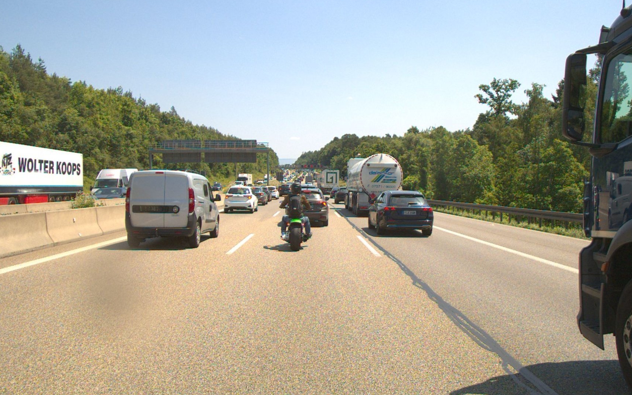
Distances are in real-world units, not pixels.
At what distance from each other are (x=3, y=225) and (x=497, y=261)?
10.6 metres

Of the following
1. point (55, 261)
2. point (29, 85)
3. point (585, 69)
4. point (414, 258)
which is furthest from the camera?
point (29, 85)

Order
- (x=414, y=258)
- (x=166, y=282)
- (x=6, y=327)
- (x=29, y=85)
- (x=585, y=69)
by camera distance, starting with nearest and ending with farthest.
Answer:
(x=585, y=69) < (x=6, y=327) < (x=166, y=282) < (x=414, y=258) < (x=29, y=85)

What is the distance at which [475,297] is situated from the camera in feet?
28.0

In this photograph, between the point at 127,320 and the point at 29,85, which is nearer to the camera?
the point at 127,320

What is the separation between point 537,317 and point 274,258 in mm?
6810

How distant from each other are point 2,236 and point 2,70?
7736 cm

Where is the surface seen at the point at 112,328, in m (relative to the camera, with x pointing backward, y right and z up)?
(-6.53, -2.21, -1.35)

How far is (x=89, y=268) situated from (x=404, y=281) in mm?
5830

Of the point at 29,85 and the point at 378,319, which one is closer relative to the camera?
the point at 378,319

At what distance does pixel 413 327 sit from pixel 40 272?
7.18 meters

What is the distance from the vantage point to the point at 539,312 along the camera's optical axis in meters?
7.50

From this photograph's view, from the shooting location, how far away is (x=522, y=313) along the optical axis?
7464mm

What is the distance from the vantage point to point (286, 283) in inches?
376

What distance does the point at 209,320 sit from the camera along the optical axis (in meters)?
6.95

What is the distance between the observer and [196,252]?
1417 cm

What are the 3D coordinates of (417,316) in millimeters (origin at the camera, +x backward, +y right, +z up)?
(-7284, 1243, -1384)

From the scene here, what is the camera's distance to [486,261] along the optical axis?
1287cm

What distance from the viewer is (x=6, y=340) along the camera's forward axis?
6.06 m

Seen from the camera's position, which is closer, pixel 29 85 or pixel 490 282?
pixel 490 282

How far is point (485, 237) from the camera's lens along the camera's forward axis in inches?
756

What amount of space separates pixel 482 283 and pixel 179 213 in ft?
25.1

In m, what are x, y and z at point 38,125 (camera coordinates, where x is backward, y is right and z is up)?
(-76.71, -35.38, 8.80)
